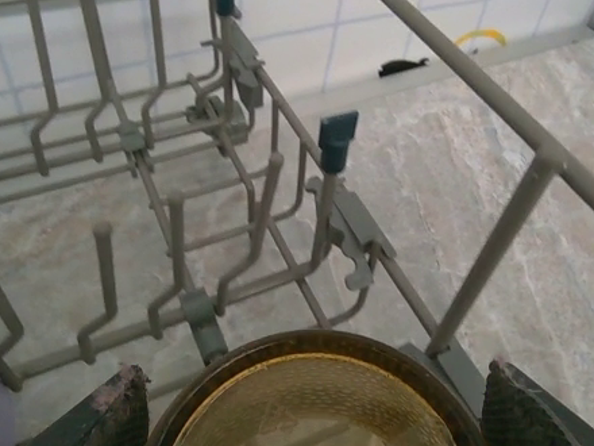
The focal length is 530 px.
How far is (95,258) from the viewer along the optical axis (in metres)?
0.27

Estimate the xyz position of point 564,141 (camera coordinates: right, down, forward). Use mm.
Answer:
(186, -57, 361)

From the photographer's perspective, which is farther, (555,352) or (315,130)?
(315,130)

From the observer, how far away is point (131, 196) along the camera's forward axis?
11.75 inches

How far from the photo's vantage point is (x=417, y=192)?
319mm

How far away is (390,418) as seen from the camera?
0.09m

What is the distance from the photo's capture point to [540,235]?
30.2cm

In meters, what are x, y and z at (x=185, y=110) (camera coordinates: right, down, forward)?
(-0.063, -0.064, 0.302)

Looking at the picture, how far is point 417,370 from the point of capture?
0.312 ft

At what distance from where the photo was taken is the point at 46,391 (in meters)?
0.23

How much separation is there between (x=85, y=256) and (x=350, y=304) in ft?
0.45

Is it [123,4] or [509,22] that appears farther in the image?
[509,22]

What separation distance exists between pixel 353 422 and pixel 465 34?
1.381 ft

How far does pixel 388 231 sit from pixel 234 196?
0.294 feet

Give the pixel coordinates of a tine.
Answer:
(105,279)

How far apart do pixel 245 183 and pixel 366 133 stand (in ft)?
0.35

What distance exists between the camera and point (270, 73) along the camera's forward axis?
1.221ft
